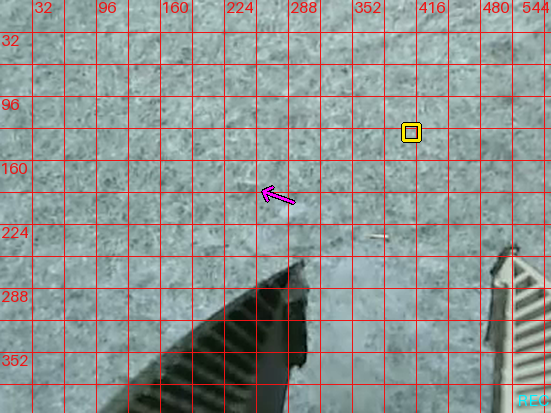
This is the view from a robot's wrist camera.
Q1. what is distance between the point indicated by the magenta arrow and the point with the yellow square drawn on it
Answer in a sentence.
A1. Straight-line distance, the point indicated by the magenta arrow to the point with the yellow square drawn on it: 4.1 centimeters.

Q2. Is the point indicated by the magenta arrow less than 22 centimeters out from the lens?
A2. yes

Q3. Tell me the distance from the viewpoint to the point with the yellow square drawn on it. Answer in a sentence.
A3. Looking through the camera, the point with the yellow square drawn on it is about 15.3 centimeters away.

